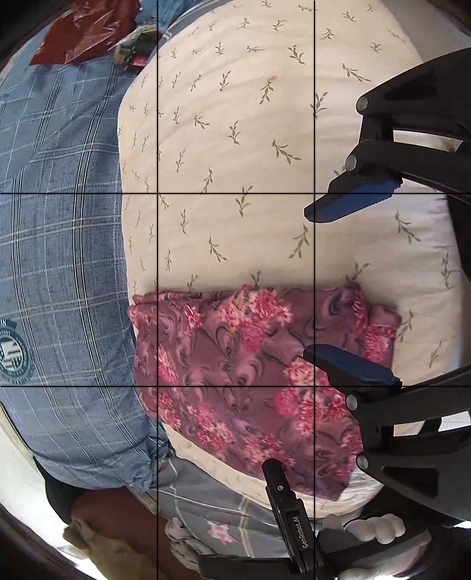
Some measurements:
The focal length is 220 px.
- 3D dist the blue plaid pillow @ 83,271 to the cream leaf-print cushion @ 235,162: 344 mm
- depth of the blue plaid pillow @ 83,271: 333 mm
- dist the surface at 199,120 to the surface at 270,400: 276 mm
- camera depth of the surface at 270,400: 159 mm
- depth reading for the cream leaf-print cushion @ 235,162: 175 mm
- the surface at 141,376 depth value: 267 mm
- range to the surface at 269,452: 169 mm
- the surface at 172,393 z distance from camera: 241 mm
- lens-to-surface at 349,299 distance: 130 mm
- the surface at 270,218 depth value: 170 mm
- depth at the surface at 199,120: 184 mm
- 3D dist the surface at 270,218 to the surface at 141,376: 263 mm
